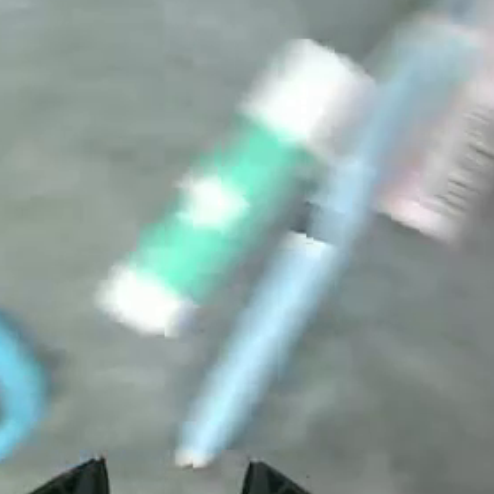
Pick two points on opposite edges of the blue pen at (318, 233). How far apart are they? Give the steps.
True span ~ 14.3 cm
Edge pixels: (176, 461), (447, 29)
Span in the image = sqrt((447 - 176)**2 + (461 - 29)**2) = 510 px
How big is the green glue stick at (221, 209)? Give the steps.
True span ~ 9.4 cm
Edge pixels: (131, 327), (341, 55)
Span in the image = sqrt((341 - 131)**2 + (327 - 55)**2) = 344 px
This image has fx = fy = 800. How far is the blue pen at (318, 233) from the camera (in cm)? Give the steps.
Depth = focal length * true span / span in the image = 800 * 14.3 / 510 = 22.4 cm
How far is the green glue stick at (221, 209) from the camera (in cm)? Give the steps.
Depth = focal length * true span / span in the image = 800 * 9.4 / 344 = 21.9 cm
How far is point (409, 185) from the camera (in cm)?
22.4
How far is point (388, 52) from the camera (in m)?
0.22
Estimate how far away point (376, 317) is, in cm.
23.3
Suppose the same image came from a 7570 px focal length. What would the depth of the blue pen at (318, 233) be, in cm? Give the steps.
Depth = focal length * true span / span in the image = 7570 * 14.3 / 510 = 212.3 cm
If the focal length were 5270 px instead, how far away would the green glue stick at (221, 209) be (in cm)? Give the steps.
Depth = focal length * true span / span in the image = 5270 * 9.4 / 344 = 144.0 cm
